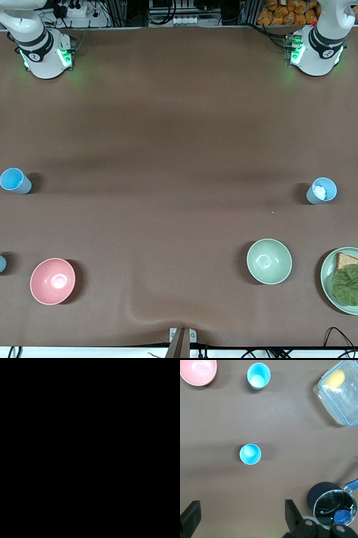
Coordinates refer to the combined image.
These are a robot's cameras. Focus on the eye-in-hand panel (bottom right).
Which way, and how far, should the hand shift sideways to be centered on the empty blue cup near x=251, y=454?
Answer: Right by 0.7 cm.
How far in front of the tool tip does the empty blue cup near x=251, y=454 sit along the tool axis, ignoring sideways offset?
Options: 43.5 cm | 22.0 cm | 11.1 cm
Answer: 43.5 cm
